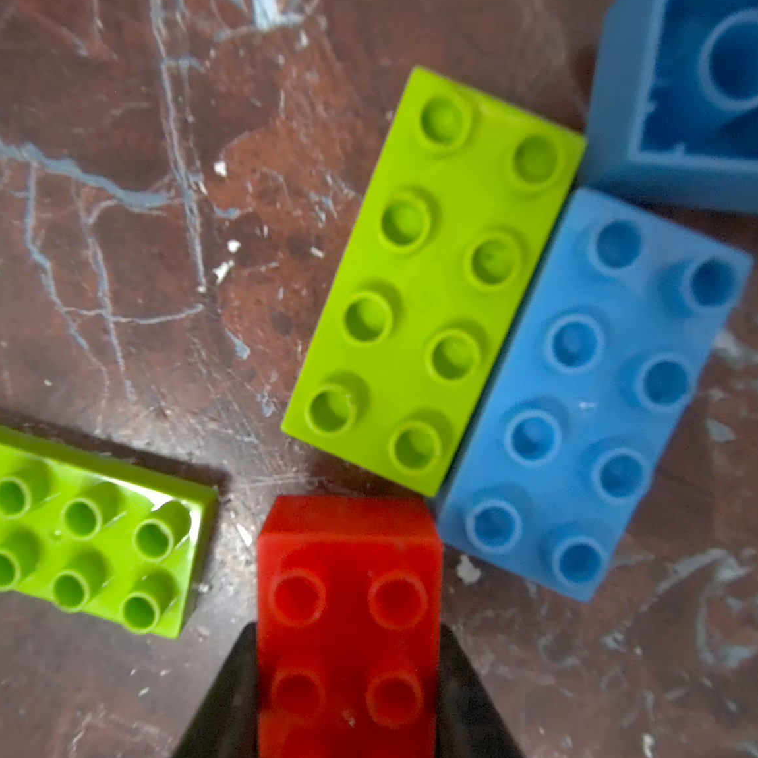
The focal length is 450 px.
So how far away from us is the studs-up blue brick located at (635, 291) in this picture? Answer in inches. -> The depth is 3.0 in.
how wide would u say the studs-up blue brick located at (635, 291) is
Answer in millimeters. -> roughly 32 mm
